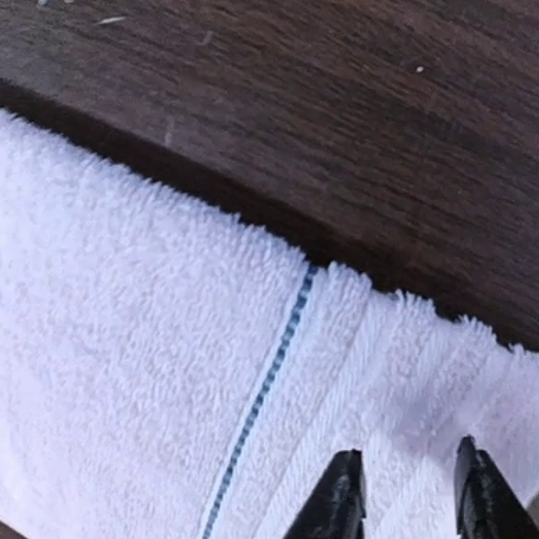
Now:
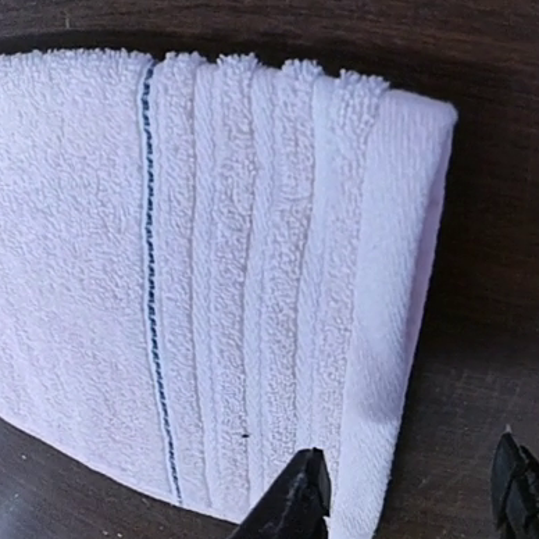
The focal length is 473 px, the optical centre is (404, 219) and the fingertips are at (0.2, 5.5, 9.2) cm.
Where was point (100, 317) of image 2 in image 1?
[153, 472]
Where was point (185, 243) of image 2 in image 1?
[292, 443]
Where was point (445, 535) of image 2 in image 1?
out of view
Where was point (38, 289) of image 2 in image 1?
[63, 420]
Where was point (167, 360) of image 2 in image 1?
[226, 520]
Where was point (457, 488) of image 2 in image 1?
out of view
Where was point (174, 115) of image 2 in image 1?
[330, 341]
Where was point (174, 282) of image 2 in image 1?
[265, 468]
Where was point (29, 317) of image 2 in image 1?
[38, 434]
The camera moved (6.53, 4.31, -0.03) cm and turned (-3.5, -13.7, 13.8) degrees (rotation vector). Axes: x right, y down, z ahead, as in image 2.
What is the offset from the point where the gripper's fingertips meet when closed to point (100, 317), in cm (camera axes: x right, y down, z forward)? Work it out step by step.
Same point in image 1: (153, 472)
Lens distortion: too large to triangulate
Estimated depth ≈ 11.8 cm
Right of the camera ≈ -9.0 cm
Down from the camera ≈ 2.9 cm
From the fingertips = (right, down, depth) − fingertips = (-9.0, 2.9, 11.8) − (0.2, 5.5, 9.2) = (-9.2, -2.6, 2.6) cm
Would closing now pinch that exact spot? no
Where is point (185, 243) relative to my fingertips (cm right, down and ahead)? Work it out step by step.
Same point in image 1: (292, 443)
Lens distortion: significant, but it mostly cancels in the depth
With the camera's turn undone = (292, 443) rotated by (3.5, 13.7, -13.8) degrees = (458, 412)
Disparity in x = 458 − 185 = 273 px
Pixels from centre = 458 − 404 = 54 px
Depth = (focal length × move right − pixels from centre × move ahead) ÷ disparity = (473 × 6.53 − 54 × (-0.03)) ÷ 273 = (3088.69 − (-1.62)) ÷ 273 = 3090.31 ÷ 273 = 11.3 cm
Right of the camera ≈ -5.7 cm
Down from the camera ≈ 0.6 cm
From the fingertips = (right, down, depth) − fingertips = (-5.7, 0.6, 11.3) − (0.2, 5.5, 9.2) = (-5.9, -4.9, 2.1) cm
Would closing now pinch that exact spot? no
